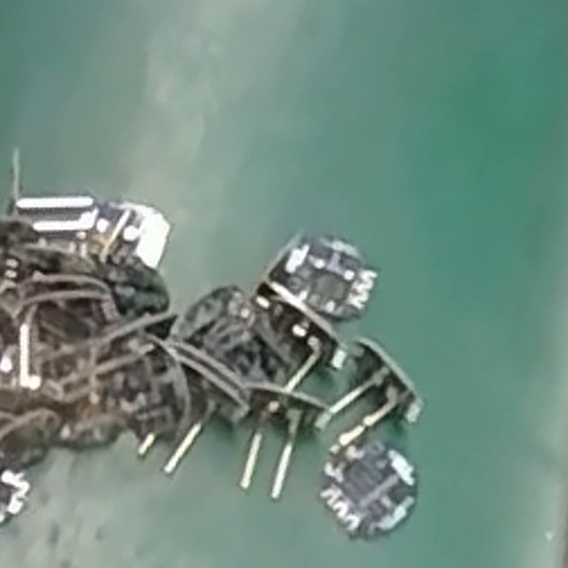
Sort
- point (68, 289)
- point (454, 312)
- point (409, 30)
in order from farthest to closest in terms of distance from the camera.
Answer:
point (409, 30), point (454, 312), point (68, 289)

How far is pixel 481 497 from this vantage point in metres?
0.342

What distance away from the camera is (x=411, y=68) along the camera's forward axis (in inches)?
15.76

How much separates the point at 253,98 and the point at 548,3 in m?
0.102

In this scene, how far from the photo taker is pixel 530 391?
357 mm

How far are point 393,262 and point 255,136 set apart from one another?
55mm

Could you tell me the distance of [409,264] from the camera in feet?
1.212

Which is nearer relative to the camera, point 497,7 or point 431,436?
point 431,436

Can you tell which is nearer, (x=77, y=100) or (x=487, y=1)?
(x=77, y=100)

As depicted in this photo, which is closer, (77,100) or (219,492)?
(219,492)

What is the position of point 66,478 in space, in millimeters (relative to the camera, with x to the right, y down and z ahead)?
(-54, 48, 329)

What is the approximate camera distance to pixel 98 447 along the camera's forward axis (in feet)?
1.095

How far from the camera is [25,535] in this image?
0.320 meters

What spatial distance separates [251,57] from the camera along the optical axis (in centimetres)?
39.5

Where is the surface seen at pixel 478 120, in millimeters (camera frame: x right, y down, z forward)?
(57, -48, 394)

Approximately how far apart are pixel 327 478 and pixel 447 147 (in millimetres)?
107

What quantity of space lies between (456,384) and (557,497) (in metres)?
0.037

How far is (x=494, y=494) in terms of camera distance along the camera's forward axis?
342 millimetres

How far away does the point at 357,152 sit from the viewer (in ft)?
1.260

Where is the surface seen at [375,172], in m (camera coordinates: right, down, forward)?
(0.026, -0.032, 0.382)

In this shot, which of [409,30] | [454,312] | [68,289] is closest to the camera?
[68,289]

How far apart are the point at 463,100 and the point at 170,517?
0.153m

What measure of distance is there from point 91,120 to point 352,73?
0.080 meters
